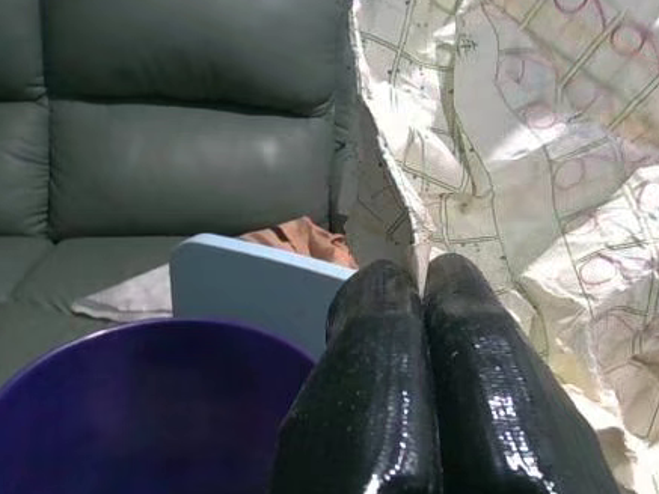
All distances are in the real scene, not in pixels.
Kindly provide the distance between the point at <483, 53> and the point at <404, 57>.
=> 0.021 metres
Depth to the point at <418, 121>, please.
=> 0.140 metres
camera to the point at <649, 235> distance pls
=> 0.147 metres
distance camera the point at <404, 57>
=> 0.140 metres
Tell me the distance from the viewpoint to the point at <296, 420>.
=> 0.063 metres
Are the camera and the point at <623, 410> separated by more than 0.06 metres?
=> Yes
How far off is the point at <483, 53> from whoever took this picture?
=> 0.146 metres
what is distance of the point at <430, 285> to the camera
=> 0.094 metres
